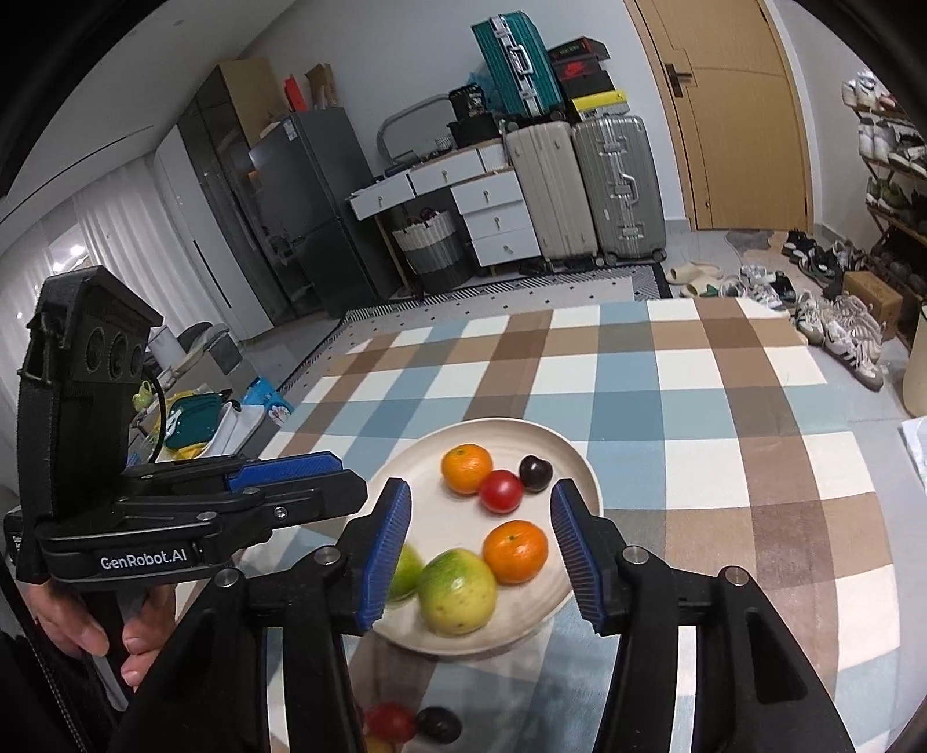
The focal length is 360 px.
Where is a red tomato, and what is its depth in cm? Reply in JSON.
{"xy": [500, 490], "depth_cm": 24.7}
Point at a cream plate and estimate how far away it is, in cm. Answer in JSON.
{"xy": [445, 519], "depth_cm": 27.1}
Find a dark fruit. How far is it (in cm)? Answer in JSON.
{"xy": [536, 471], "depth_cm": 25.4}
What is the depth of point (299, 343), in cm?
231.2
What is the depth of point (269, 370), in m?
2.201
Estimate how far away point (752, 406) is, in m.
0.248
